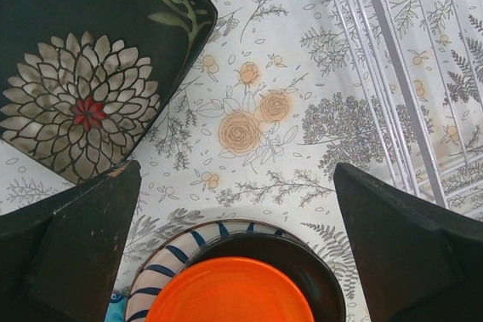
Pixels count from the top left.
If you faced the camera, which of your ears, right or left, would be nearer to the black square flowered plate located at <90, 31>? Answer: right
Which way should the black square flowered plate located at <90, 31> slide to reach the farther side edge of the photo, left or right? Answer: right
